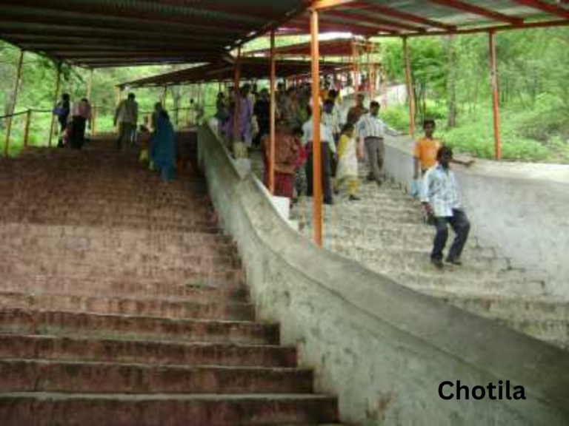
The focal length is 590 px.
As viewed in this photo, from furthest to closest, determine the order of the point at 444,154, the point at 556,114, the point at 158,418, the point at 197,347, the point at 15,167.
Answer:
the point at 556,114 > the point at 15,167 > the point at 444,154 > the point at 197,347 > the point at 158,418

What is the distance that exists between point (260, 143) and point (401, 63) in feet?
27.1

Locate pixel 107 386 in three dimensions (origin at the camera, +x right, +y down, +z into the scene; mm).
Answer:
(-1123, 1104, 3762)

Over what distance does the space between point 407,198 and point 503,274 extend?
279 centimetres

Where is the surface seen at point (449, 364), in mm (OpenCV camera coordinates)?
(821, 758, 2949)

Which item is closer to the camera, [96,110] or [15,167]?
[15,167]

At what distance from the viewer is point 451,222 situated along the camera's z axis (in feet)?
23.4

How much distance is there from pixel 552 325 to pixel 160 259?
4102 mm

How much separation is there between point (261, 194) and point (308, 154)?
9.31 feet

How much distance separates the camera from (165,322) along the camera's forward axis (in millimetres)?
4715

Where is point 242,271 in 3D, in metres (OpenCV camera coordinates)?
(-0.45, 0.62, 6.34)

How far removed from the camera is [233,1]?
743cm

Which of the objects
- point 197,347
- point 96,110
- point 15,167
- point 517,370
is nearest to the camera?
point 517,370

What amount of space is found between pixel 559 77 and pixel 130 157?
35.4 ft

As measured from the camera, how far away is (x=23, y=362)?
3.69 metres

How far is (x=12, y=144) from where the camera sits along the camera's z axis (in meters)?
17.6

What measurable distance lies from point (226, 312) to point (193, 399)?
1761mm

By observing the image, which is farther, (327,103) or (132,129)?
(132,129)

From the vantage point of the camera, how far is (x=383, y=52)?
19891mm

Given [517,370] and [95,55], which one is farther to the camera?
[95,55]

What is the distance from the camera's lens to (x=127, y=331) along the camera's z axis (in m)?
4.65

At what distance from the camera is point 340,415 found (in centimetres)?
383

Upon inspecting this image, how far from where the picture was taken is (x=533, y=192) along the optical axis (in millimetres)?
7641
